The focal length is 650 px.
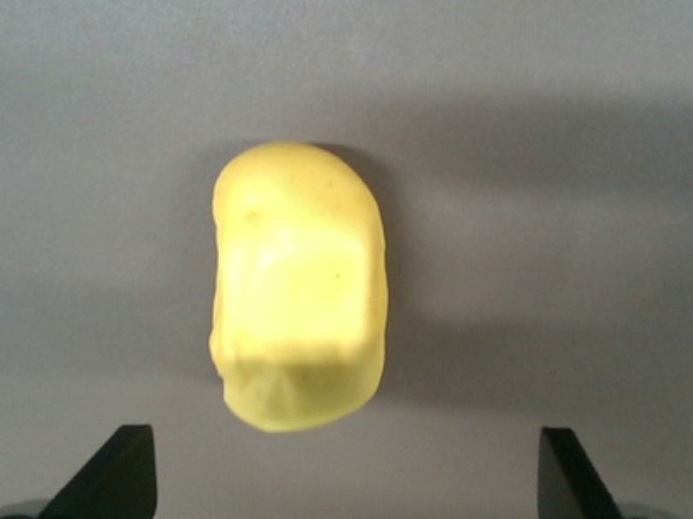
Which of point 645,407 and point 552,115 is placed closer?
point 552,115

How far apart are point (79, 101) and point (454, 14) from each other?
0.416 ft

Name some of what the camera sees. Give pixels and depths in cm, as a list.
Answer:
- potato [301,286]: 18.9 cm

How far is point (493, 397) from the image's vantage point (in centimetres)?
23.4

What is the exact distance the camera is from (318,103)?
0.694ft

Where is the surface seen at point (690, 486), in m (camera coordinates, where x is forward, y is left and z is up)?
(0.236, -0.127, -0.084)

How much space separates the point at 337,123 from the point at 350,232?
0.145ft

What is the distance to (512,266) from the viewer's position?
0.22m

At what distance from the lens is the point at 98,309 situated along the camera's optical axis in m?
0.24

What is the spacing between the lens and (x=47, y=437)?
258 millimetres

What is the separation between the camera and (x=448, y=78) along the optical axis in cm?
20.5

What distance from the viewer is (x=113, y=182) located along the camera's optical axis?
226 millimetres

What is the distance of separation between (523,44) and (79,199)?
0.518 feet

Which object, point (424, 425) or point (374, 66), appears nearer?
point (374, 66)

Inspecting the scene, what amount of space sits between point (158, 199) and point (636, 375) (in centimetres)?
17.8

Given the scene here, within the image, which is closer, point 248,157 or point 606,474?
point 248,157

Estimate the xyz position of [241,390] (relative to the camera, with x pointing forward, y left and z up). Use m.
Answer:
(0.199, 0.031, -0.039)

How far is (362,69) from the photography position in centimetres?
20.7
